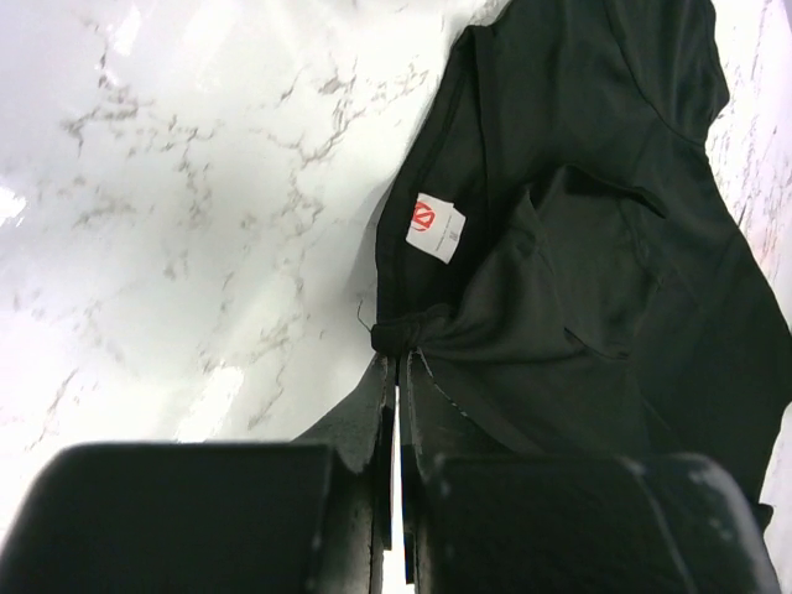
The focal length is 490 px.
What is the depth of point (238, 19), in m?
0.183
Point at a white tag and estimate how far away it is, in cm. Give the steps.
Location: (436, 228)
Opposite edges: (426, 253), (444, 202)
Size in pixels = √((444 − 426)² + (253 − 202)²) = 54 px
True size ≈ 2.7 cm
Depth = focal length × true size ÷ size in pixels = 490 × 2.7 ÷ 54 = 24.5 cm
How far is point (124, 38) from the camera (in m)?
0.163
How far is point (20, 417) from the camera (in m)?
0.157
